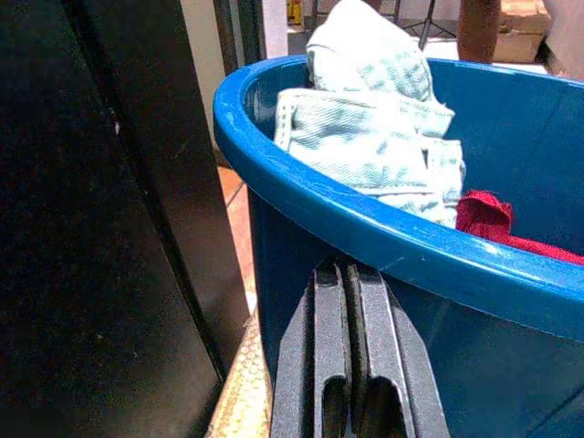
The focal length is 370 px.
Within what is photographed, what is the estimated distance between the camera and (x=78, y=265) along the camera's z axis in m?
0.231

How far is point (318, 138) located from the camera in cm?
17.2

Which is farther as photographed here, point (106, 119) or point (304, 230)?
point (106, 119)

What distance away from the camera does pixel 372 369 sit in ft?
0.225

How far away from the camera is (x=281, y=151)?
12.8 cm

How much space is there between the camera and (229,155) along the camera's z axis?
0.140 metres

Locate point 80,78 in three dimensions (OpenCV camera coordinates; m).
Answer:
(-0.127, -0.082, 0.220)

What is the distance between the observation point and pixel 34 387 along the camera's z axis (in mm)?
206

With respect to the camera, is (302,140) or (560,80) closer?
(302,140)

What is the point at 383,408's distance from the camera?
0.070m

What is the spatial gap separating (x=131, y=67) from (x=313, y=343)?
0.856 ft

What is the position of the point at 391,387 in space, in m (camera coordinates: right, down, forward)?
(0.017, 0.031, 0.068)

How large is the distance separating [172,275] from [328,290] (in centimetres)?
29.3

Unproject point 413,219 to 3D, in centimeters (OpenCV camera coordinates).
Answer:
(3.1, 0.0, 9.6)

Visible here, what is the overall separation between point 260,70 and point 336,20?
0.180ft

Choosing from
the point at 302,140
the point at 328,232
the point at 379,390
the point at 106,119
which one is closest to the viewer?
the point at 379,390

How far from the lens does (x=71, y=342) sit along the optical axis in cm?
23.1

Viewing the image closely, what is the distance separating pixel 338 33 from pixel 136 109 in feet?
0.518

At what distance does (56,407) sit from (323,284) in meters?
0.221

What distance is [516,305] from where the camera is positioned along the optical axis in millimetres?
87

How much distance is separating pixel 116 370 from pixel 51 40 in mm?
225

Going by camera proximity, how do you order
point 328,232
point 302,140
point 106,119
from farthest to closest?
point 106,119 > point 302,140 > point 328,232

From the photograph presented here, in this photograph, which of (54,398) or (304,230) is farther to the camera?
(54,398)
